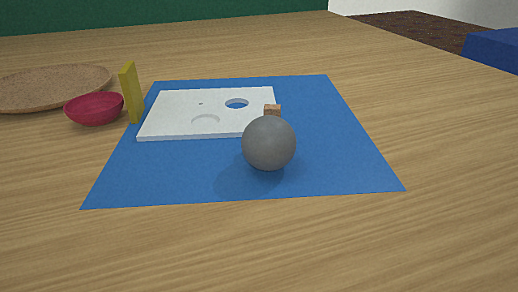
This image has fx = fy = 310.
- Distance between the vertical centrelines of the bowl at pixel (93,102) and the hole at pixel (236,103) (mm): 222 mm
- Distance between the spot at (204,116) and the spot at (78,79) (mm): 343 mm
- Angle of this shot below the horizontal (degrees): 33°
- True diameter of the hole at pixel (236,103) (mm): 41 mm
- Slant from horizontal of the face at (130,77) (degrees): 89°
